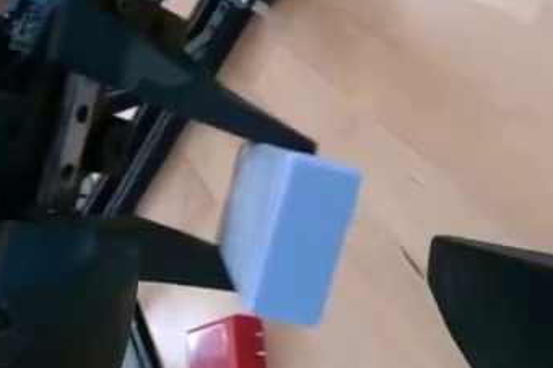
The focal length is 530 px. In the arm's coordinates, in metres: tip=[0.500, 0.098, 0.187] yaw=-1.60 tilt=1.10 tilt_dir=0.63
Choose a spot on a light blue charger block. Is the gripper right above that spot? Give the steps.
Light blue charger block: at (287, 215)
Where the gripper would land: (291, 262)
Error right in the image ≈ 0.004 m
Error up in the image ≈ 0.008 m
Image right, in the arm's axes = (cos(yaw), sin(yaw)) = (cos(-1.60), sin(-1.60)) = (-0.029, -1.000)
Image up, in the arm's axes = (-sin(yaw), cos(yaw)) = (1.000, -0.029)
Move = error right * image right + error up * image up = 0.004 * (-0.029, -1.000) + 0.008 * (1.000, -0.029) = (0.008, -0.004) m
Goal = tip + move = (0.500, 0.098) + (0.008, -0.004) = (0.508, 0.094) m
Length of the move = sqrt(0.008^2 + (-0.004)^2) = 0.009 m
Lined up (within 0.02 m)? 0.009 < 0.02, so yes
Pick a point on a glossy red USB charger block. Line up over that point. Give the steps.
Glossy red USB charger block: at (226, 342)
Where the gripper would land: (291, 262)
Error right in the image ≈ -0.228 m
Error up in the image ≈ 0.015 m (measured parallel to the ground, though from here the point appears below the landing spot)
Image right, in the arm's axes = (cos(yaw), sin(yaw)) = (cos(-1.60), sin(-1.60)) = (-0.029, -1.000)
Image up, in the arm's axes = (-sin(yaw), cos(yaw)) = (1.000, -0.029)
Move = error right * image right + error up * image up = -0.228 * (-0.029, -1.000) + 0.015 * (1.000, -0.029) = (0.022, 0.228) m
Goal = tip + move = (0.500, 0.098) + (0.022, 0.228) = (0.522, 0.326) m
Length of the move = sqrt(0.022^2 + 0.228^2) = 0.229 m
Lined up already (within 0.02 m)? 0.229 >= 0.02, so no
